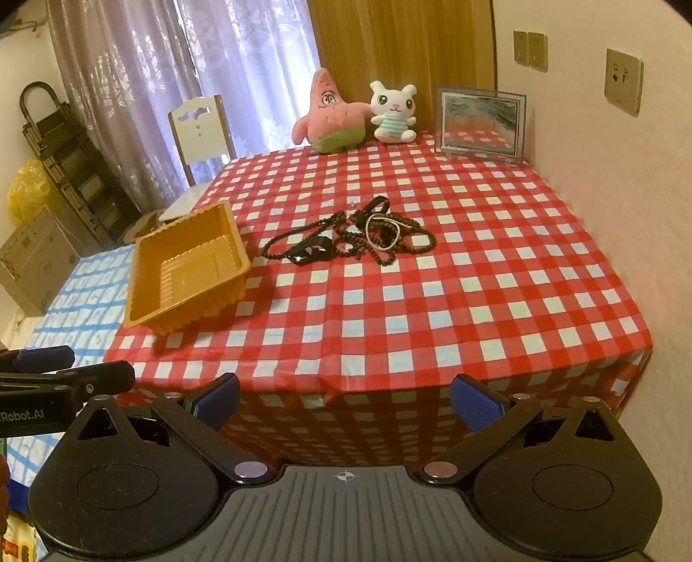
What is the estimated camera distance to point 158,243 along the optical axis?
557 mm

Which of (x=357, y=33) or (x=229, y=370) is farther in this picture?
(x=357, y=33)

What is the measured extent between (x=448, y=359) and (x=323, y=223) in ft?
1.138

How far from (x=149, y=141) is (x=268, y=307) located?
1898mm

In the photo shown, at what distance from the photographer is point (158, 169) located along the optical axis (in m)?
1.752

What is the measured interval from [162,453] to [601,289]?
1.663 ft

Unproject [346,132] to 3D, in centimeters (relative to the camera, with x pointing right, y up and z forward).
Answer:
(0.2, 42.9, 75.7)

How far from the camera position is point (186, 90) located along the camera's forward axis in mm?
1372

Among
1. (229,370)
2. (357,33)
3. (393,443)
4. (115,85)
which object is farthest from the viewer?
(115,85)

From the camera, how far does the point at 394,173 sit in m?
0.674

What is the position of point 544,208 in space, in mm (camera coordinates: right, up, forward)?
(372, 171, 505)

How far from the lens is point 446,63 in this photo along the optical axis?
2.235 ft

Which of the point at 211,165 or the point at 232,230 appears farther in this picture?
the point at 211,165

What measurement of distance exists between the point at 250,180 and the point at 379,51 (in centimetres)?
50.0

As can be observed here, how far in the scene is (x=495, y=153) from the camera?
2.074 ft

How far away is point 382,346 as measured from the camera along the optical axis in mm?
370

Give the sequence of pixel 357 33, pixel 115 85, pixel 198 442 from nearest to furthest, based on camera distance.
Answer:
pixel 198 442
pixel 357 33
pixel 115 85

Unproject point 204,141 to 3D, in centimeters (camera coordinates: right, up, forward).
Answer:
(-79.7, 89.5, 154.9)

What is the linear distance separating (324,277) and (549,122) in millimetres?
560

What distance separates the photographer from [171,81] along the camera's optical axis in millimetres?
1327

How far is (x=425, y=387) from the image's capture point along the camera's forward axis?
1.071 feet

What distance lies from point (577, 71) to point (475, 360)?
1.701 ft

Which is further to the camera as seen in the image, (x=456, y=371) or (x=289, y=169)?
(x=289, y=169)
